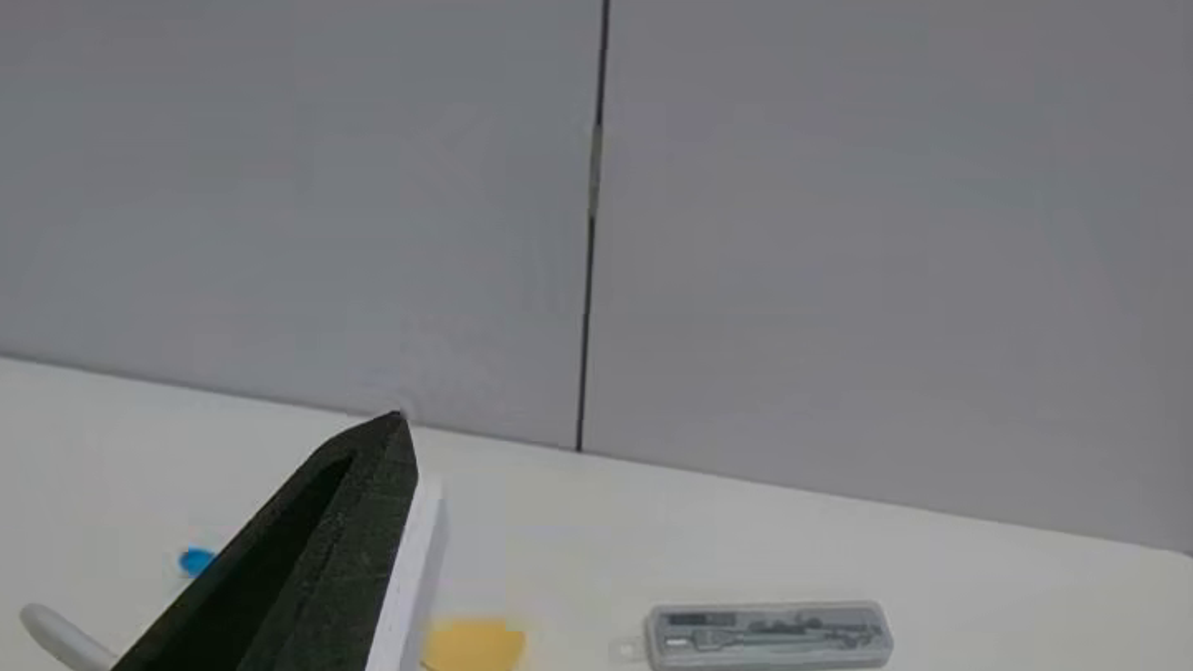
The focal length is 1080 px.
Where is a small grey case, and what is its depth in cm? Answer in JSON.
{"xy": [770, 637], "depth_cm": 56.7}
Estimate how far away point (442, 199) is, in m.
0.56
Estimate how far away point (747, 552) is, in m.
0.63
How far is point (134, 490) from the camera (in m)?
0.60
